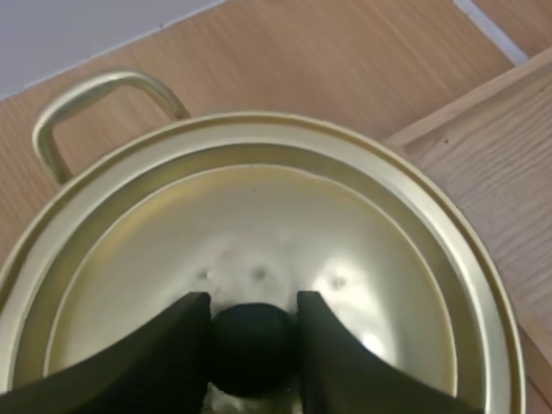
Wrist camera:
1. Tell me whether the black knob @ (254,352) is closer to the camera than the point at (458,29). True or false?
True.
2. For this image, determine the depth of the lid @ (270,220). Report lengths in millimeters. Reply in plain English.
The lid @ (270,220) lies at roughly 143 millimeters from the camera.
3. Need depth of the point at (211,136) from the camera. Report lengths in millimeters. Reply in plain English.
Measured from the camera, the point at (211,136) is 150 millimeters away.
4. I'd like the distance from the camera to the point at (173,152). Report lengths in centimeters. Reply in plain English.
Along the camera's viewing axis, the point at (173,152) is 14.9 centimeters out.
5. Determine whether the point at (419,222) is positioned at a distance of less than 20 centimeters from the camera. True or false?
True.
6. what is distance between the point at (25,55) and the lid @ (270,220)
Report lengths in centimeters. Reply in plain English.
Measured point to point, the point at (25,55) and the lid @ (270,220) are 21.3 centimeters apart.
